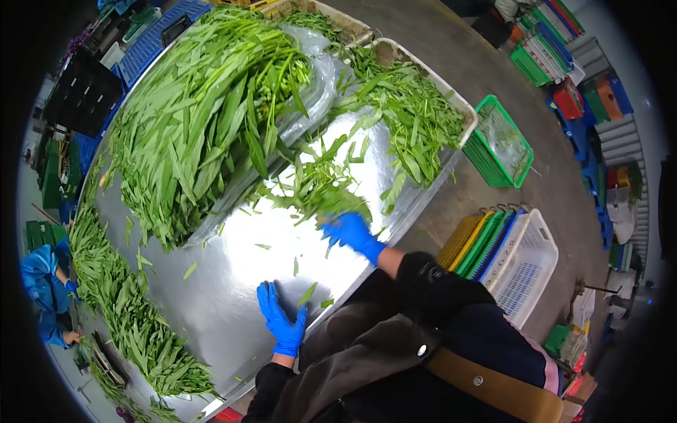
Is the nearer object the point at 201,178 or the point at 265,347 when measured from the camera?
the point at 201,178

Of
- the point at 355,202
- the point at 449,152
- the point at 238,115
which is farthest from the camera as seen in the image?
the point at 449,152

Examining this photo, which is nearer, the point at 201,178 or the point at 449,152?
the point at 201,178

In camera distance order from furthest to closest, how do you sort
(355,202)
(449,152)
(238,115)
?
1. (449,152)
2. (355,202)
3. (238,115)

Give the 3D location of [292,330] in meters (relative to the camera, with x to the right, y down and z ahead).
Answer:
(-0.121, 0.274, 0.429)

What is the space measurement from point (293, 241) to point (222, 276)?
0.23 meters

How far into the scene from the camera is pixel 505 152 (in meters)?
1.14

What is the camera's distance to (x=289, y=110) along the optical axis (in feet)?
1.24

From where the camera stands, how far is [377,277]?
45.7 centimetres

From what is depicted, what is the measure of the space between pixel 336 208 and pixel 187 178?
301 mm

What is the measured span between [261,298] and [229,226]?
0.20 m

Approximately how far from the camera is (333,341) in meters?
0.36

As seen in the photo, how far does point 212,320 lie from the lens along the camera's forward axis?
474 millimetres

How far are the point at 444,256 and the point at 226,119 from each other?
1283 millimetres

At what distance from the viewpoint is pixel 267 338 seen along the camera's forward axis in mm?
493

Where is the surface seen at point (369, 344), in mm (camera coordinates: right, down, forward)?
(33, 185, 258)

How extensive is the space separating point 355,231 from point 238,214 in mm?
293

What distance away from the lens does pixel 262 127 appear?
0.37m

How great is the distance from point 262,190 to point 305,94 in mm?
246

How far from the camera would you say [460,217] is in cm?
136.4

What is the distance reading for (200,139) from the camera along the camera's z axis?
279 mm

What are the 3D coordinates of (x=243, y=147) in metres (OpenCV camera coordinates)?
(-0.188, -0.115, 0.355)
